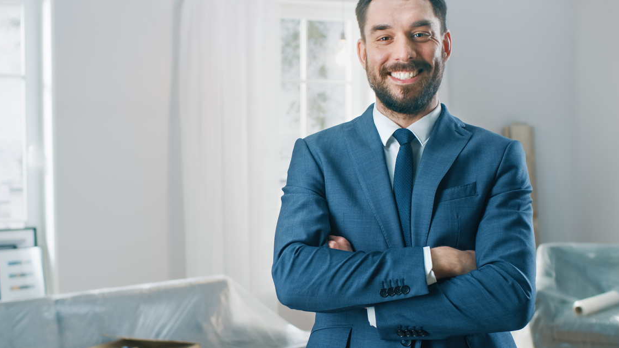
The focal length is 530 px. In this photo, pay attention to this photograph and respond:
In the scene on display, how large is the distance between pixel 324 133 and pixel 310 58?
257 centimetres

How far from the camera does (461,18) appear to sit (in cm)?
385

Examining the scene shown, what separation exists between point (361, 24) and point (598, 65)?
145 inches

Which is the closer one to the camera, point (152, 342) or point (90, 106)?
point (152, 342)

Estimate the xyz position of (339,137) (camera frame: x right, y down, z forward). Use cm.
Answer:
(6, -8, 112)

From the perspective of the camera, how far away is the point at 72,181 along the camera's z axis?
10.1 ft

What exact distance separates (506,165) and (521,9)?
349 centimetres

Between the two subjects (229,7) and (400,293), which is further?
(229,7)

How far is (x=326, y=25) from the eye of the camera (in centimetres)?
365

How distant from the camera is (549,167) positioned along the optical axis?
4.16m

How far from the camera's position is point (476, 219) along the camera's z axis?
3.36ft

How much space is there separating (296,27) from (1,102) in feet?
6.05

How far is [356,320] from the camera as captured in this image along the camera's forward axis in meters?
1.00

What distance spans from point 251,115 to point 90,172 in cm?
100

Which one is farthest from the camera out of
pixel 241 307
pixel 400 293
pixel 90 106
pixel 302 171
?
pixel 90 106

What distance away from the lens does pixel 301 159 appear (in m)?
1.13

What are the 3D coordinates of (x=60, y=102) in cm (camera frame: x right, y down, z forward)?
(-142, -40, 305)

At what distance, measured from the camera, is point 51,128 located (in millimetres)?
3037

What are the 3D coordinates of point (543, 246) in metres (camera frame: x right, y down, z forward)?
(1.45, 0.45, 3.25)

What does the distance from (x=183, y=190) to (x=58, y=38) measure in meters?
1.11

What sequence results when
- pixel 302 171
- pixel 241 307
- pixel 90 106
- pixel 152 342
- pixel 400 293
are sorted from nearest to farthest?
pixel 400 293 → pixel 302 171 → pixel 152 342 → pixel 241 307 → pixel 90 106

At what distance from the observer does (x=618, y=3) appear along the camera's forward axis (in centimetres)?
388

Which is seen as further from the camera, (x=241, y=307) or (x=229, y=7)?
(x=229, y=7)
